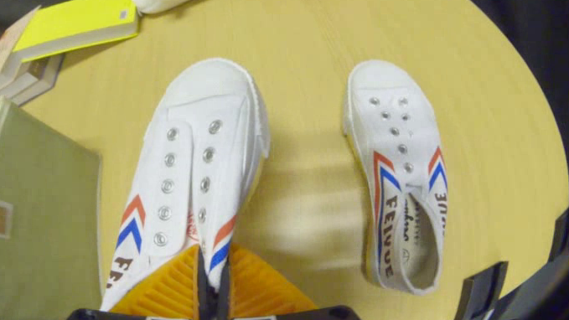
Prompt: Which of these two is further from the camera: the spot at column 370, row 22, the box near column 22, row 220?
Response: The spot at column 370, row 22.

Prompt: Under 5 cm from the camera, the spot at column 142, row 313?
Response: No.

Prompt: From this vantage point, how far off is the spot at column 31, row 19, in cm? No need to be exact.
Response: ~30 cm.

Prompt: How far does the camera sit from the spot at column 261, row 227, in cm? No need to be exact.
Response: ~25 cm.

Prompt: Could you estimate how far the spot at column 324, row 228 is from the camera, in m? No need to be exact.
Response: ~0.24 m.

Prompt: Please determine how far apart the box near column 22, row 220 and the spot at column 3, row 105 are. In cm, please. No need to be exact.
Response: ~14 cm.

